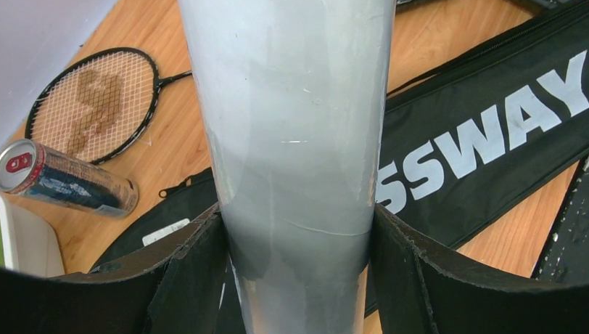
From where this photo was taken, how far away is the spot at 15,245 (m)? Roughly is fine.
0.33 m.
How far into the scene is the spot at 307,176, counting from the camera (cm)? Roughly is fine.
9 cm.
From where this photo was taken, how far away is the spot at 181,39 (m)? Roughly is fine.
0.48 m.
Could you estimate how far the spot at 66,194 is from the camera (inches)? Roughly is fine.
13 in.
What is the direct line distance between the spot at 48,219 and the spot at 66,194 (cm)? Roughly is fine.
16 cm.
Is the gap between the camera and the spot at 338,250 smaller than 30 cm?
Yes.
